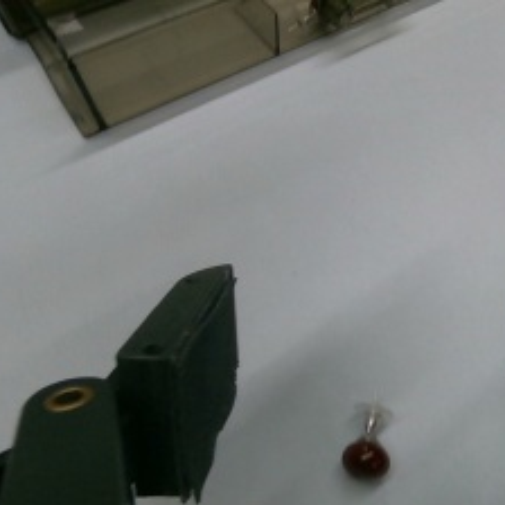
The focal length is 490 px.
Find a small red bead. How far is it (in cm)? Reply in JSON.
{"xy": [364, 456], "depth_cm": 11.9}
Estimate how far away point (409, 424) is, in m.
0.129
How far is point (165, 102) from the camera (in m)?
0.179
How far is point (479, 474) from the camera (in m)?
0.123
